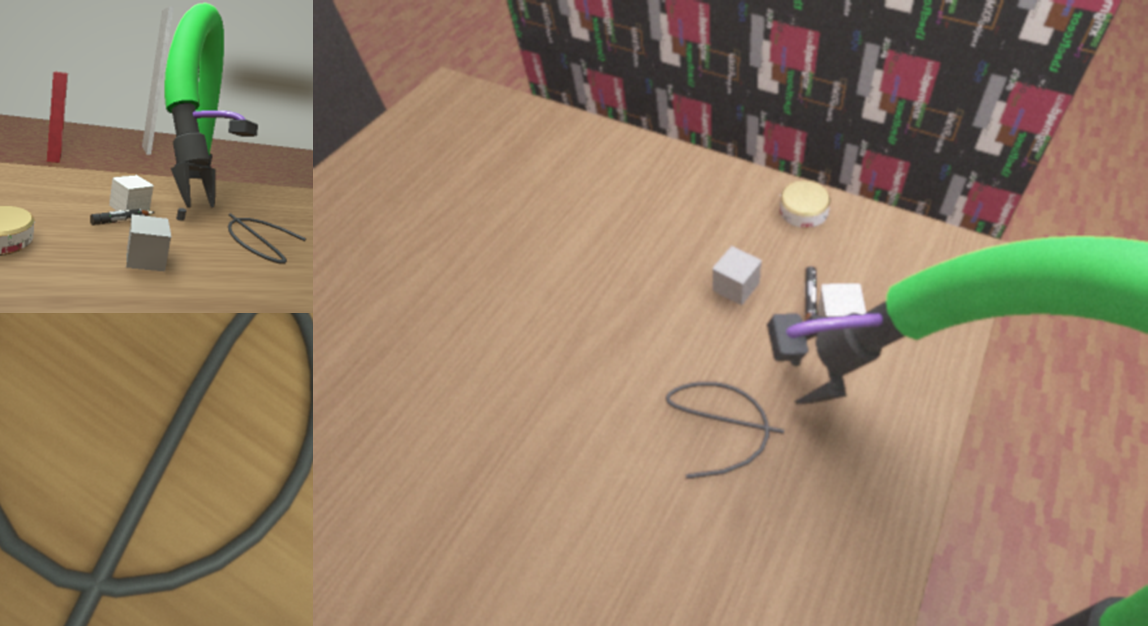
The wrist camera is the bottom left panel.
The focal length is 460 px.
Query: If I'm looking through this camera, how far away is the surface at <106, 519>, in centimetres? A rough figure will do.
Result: 17 centimetres
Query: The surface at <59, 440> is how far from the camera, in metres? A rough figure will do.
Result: 0.18 metres
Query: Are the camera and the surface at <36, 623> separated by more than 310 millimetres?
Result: No
